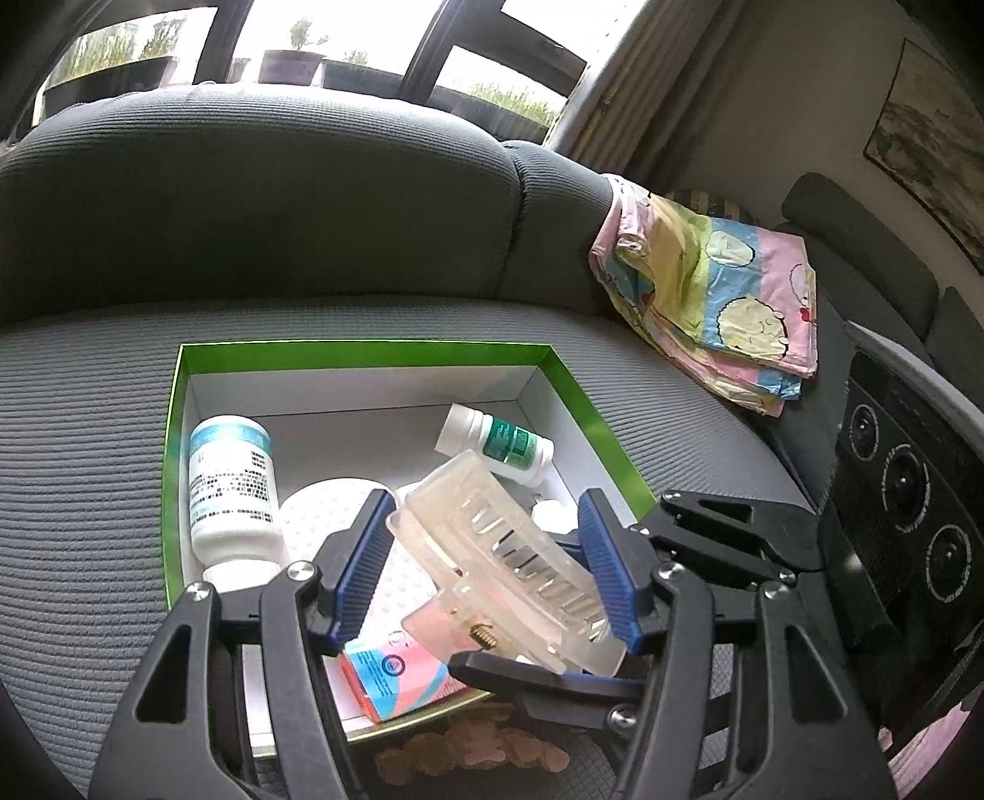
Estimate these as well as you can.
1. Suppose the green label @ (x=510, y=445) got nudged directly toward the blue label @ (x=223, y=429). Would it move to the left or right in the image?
left
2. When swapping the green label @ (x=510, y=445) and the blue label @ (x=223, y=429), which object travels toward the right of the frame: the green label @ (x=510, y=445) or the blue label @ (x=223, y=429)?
the blue label
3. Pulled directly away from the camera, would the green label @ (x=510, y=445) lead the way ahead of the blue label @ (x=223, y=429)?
yes
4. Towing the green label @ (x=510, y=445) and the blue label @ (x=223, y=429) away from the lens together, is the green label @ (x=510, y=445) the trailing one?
no
